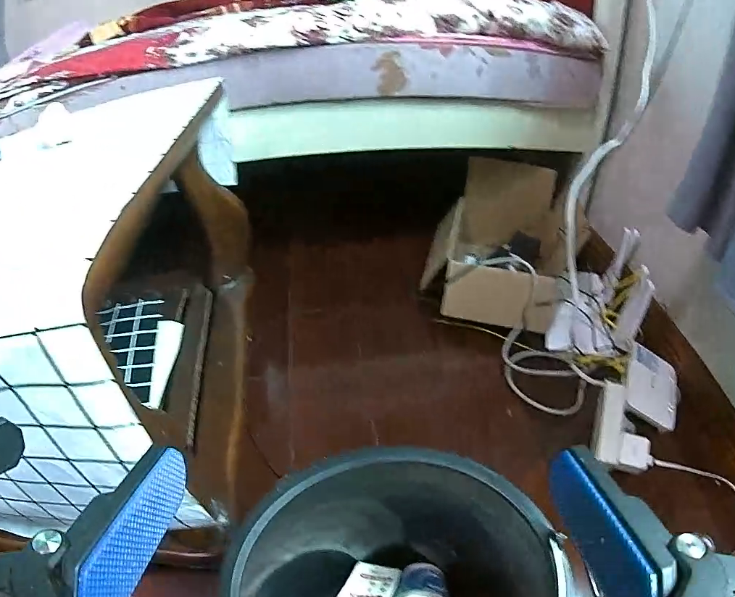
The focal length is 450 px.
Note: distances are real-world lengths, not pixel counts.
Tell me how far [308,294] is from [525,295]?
41.2cm

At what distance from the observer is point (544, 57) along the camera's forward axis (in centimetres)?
68.4

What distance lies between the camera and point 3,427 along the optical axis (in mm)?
105

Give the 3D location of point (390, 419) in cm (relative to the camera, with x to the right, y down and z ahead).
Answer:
(3.4, 17.9, 64.2)

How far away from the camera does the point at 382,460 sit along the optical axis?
1.076 feet

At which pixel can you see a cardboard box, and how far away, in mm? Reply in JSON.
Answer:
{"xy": [496, 263], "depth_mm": 780}

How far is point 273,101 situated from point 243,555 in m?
0.663

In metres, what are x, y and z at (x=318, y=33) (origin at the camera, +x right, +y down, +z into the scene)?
(-0.078, -0.428, 0.624)

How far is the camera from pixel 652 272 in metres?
0.733

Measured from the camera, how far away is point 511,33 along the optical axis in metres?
0.671

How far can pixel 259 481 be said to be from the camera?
55.9 centimetres

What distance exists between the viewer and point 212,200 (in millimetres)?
649

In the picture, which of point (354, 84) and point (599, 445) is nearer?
point (599, 445)

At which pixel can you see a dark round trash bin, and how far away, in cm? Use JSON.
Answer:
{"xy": [536, 527], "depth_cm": 27.6}

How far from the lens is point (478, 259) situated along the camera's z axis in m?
0.884

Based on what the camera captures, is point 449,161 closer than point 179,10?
Yes

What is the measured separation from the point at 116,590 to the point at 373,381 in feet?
2.107

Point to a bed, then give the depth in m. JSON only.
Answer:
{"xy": [362, 38], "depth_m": 0.644}

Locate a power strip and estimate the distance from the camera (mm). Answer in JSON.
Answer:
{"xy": [616, 422], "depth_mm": 550}

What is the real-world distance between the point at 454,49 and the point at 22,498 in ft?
2.803

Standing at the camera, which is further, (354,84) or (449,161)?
(449,161)
